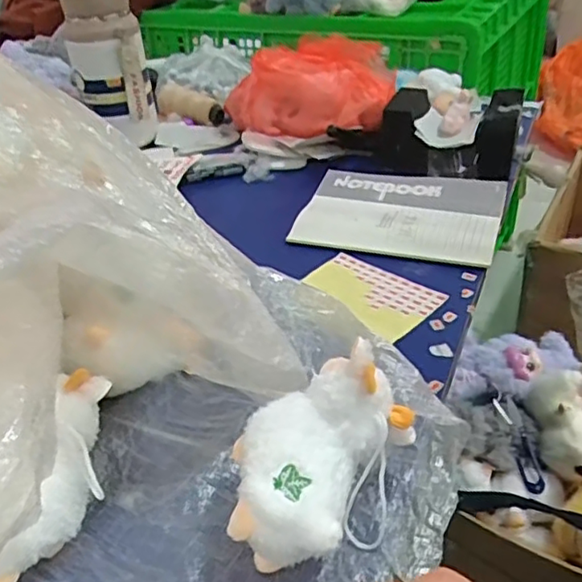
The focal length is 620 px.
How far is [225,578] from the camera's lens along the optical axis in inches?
13.24

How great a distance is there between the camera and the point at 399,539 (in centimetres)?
35.4

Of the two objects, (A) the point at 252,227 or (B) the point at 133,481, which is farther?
(A) the point at 252,227

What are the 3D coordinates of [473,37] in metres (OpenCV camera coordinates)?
(0.259, -0.359, 0.879)

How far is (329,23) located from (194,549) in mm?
839

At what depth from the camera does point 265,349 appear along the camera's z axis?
0.375 meters

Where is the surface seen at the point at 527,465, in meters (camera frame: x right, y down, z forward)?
(0.278, 0.204, 0.728)

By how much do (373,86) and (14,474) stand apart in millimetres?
660

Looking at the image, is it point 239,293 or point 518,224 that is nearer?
point 239,293

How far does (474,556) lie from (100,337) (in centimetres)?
52.9

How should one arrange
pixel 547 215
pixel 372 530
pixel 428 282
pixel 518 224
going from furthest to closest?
pixel 518 224 > pixel 547 215 > pixel 428 282 > pixel 372 530

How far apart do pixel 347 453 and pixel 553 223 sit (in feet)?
3.472

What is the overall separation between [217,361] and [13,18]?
1048 millimetres

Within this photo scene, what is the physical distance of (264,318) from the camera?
0.385 m

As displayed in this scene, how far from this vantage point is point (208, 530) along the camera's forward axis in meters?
0.359

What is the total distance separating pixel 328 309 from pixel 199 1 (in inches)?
35.96

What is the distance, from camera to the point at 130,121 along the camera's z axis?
795mm

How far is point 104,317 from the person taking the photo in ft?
1.322

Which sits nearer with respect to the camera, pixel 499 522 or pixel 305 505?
pixel 305 505

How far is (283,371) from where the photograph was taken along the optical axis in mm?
394

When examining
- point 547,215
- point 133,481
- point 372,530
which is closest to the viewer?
point 372,530

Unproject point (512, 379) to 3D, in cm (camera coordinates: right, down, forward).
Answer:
(28.9, 11.5, 81.0)

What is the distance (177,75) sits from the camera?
0.973 metres
